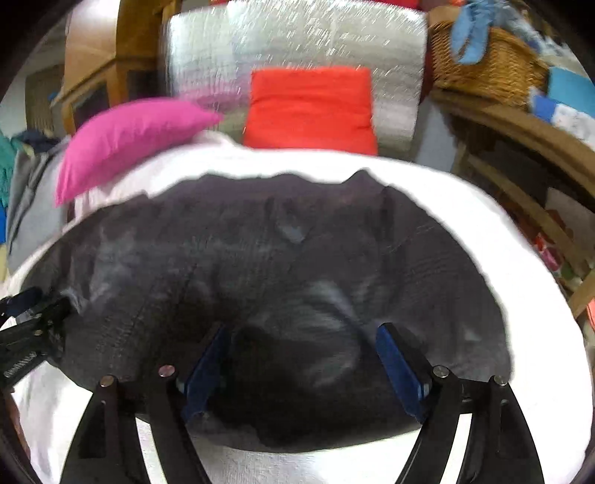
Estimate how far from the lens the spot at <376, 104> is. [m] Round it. Around 0.64 metres.
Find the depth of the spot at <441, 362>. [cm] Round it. Approximately 10 centimetres.
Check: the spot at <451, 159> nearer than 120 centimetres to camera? Yes.
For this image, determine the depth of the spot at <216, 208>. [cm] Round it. Close to 20 centimetres.
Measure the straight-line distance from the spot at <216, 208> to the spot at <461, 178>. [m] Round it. I get 1.01 metres.
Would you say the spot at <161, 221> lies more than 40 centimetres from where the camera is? No.
